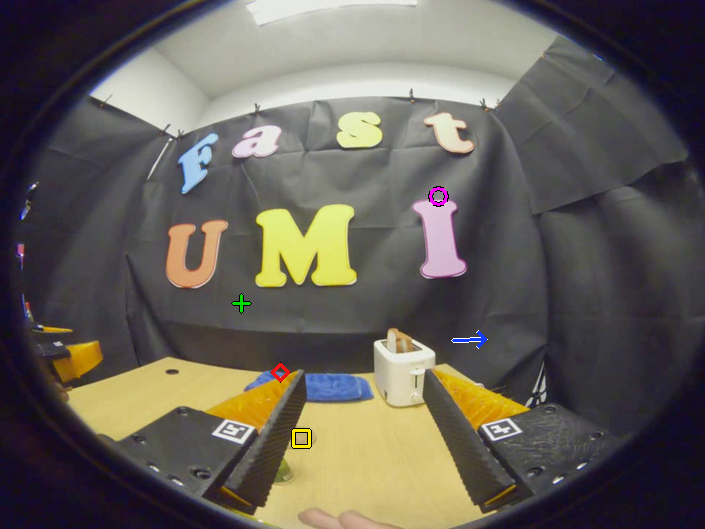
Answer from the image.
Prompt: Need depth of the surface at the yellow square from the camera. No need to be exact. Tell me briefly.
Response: The depth is 0.34 m.

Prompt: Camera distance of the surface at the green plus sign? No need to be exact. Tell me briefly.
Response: The camera is 0.77 m from the surface at the green plus sign.

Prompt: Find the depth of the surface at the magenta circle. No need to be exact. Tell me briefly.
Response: I'd estimate 0.78 m.

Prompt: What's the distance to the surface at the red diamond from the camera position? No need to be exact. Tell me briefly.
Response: Maybe 0.67 m.

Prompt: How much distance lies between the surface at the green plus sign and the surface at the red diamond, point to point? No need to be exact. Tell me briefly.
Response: Estimated: 0.31 m.

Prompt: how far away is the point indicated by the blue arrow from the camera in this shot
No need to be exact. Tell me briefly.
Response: Estimated at 0.69 m.

